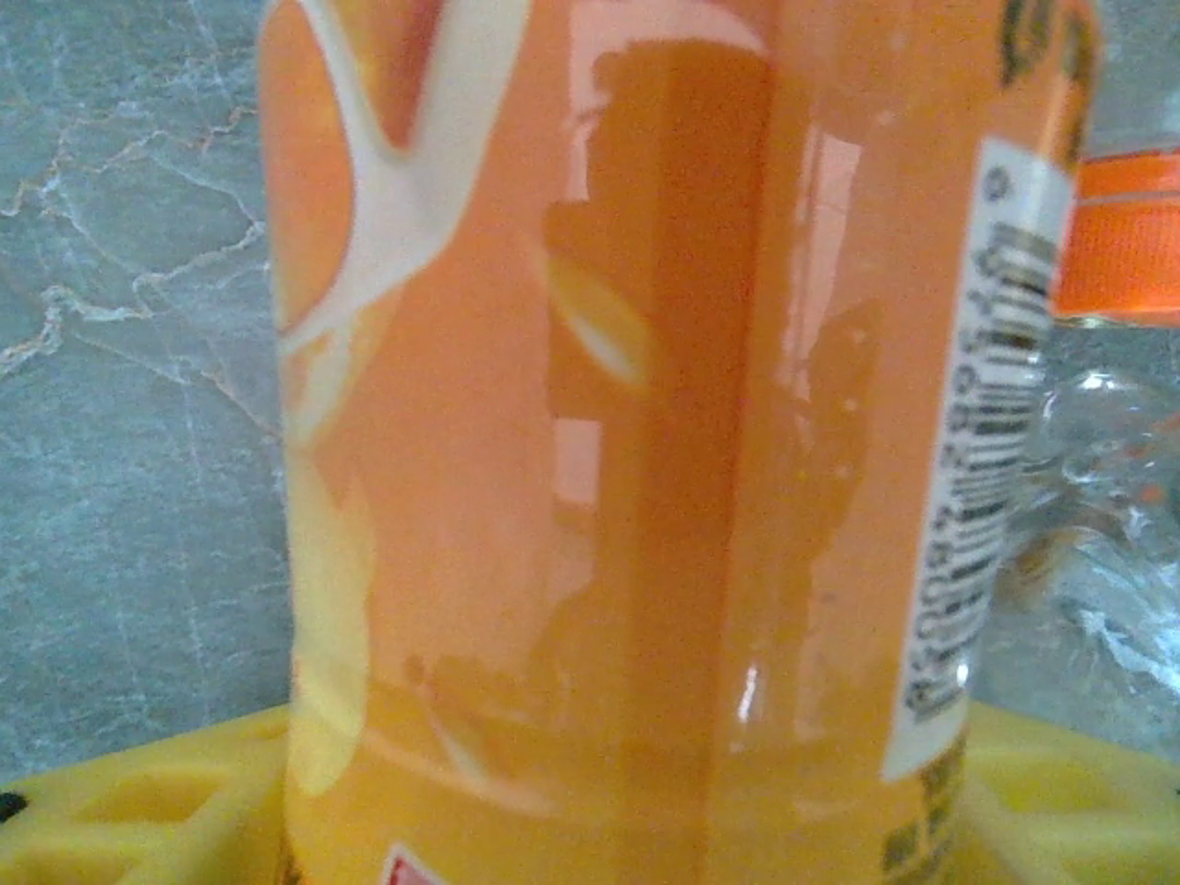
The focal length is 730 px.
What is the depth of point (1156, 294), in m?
0.08
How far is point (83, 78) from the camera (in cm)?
10.0
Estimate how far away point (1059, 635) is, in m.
0.12
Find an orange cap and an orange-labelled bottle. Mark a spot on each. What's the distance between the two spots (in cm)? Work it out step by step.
Orange cap: at (1116, 229), depth ≈ 8.4 cm
Orange-labelled bottle: at (609, 463), depth ≈ 5.0 cm
Offset in the image plane ≈ 6.6 cm
Depth offset = 8.4 − 5.0 = 3.4 cm
Distance = √(offset in the image plane² + depth offset²) = √(6.6² + 3.4²) = 7.4 cm
